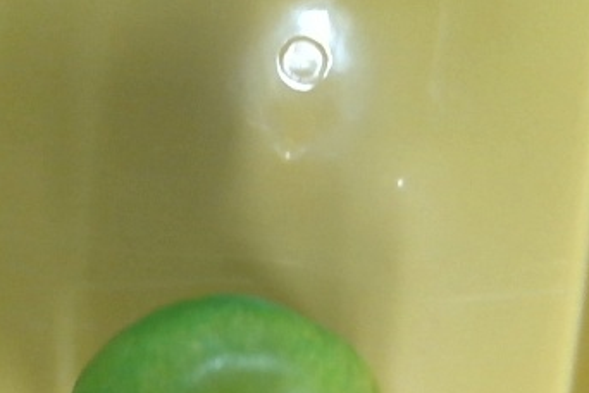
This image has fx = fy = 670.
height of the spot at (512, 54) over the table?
0.0 centimetres
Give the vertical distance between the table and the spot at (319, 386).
7.2 centimetres
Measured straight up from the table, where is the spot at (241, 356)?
7.1 centimetres
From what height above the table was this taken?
21.1 centimetres
